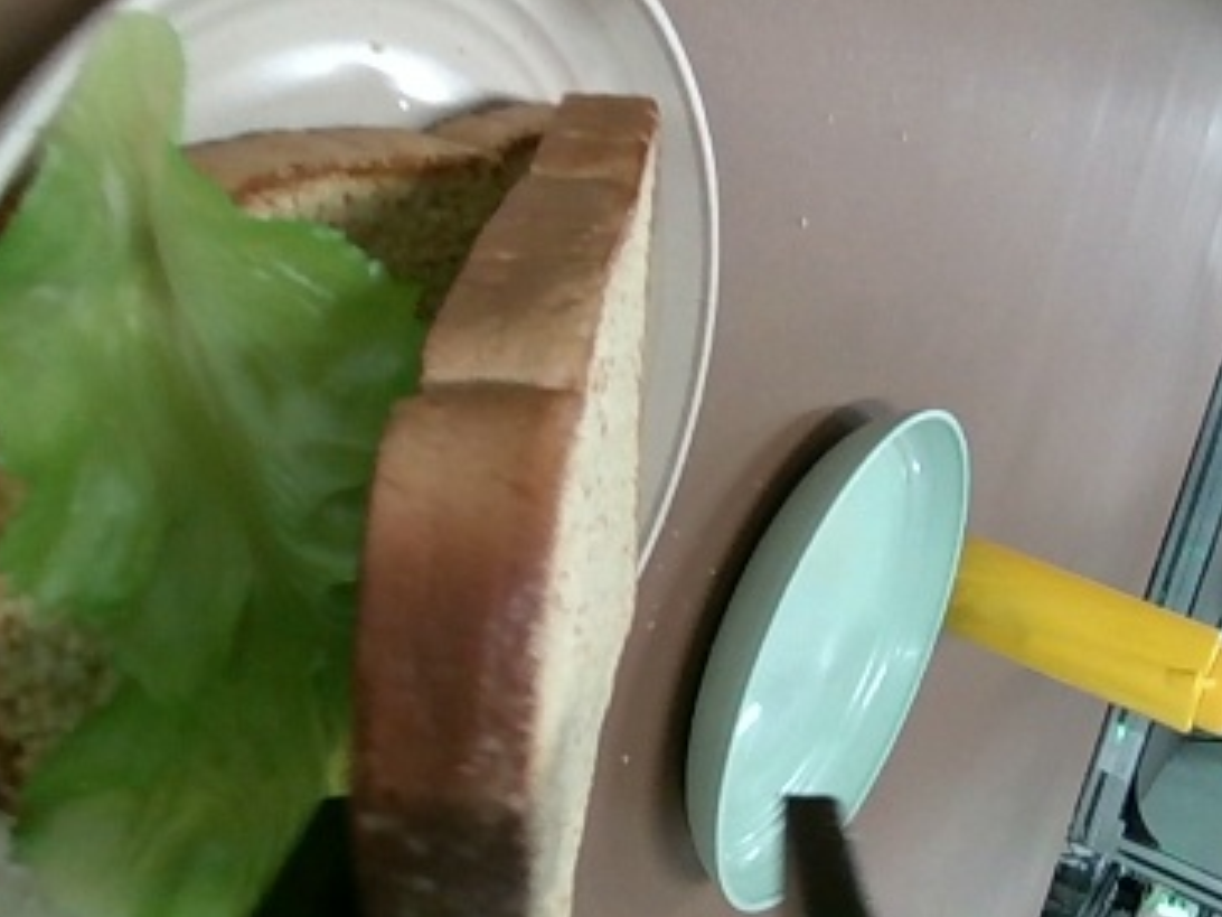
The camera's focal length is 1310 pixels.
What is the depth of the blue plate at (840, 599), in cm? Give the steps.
Actual size ~ 18.9 cm
Edge pixels: (722, 890), (919, 415)
Apparent size = sqrt((919 - 722)**2 + (890 - 415)**2) = 514 px
Distance = focal length * actual size / apparent size = 1310 * 18.9 / 514 = 48.2 cm
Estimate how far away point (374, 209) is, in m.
0.211
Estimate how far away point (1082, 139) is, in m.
0.658
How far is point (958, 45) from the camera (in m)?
0.478
